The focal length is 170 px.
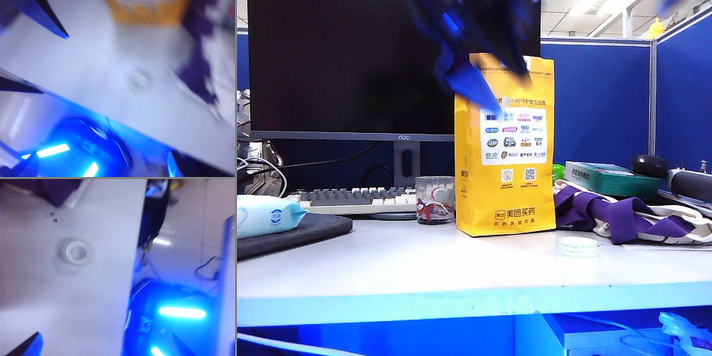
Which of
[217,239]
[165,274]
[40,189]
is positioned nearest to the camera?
[40,189]

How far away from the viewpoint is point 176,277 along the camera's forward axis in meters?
1.088

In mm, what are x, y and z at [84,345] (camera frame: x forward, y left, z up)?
(258, 55, -120)

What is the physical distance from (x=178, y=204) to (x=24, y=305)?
117.0 centimetres

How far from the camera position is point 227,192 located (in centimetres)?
128.0

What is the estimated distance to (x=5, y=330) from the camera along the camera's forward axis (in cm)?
23.6

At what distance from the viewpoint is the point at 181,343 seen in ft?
0.272

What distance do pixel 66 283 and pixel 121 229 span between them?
0.136 m

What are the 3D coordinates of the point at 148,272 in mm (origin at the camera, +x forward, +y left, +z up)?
(1065, -176, -29)

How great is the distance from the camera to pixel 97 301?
274mm

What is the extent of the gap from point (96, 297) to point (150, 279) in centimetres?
79.0

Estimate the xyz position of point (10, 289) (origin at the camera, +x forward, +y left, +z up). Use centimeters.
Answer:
(24.6, 16.2, -3.2)

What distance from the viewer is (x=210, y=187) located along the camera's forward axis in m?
1.249

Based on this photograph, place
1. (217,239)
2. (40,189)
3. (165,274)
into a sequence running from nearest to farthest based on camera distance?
(40,189) < (165,274) < (217,239)

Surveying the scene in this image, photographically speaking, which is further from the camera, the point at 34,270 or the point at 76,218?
the point at 76,218

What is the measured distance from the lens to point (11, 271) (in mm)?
251

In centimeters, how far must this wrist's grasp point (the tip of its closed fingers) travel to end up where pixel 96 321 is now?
18.2

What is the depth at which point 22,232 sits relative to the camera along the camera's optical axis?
10.41 inches

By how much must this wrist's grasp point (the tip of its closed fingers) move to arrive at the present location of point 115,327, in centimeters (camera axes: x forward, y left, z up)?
(17.8, 0.0, -5.9)

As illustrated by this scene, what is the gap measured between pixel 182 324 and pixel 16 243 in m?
0.878

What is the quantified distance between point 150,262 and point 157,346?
0.487 metres

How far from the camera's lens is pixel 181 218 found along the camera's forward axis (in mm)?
1150

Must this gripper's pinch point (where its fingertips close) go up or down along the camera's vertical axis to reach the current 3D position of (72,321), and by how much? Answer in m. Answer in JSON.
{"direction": "down", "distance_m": 0.044}

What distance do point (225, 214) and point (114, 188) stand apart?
1236 millimetres

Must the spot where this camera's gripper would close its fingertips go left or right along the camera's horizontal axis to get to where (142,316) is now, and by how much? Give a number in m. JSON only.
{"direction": "right", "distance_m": 0.133}

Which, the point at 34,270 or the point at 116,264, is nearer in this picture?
the point at 34,270

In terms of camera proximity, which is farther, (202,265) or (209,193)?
(209,193)
